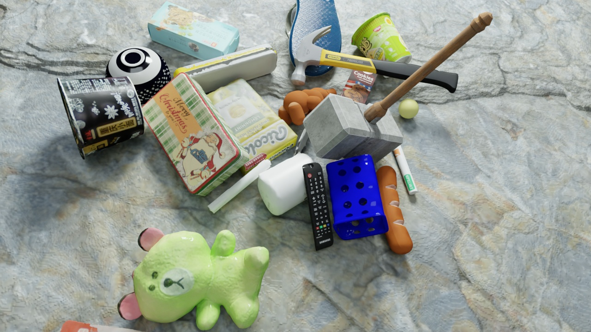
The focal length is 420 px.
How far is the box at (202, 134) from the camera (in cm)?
74.0
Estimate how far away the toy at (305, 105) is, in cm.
82.5
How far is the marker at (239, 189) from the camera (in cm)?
72.9
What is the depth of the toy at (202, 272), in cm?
62.5
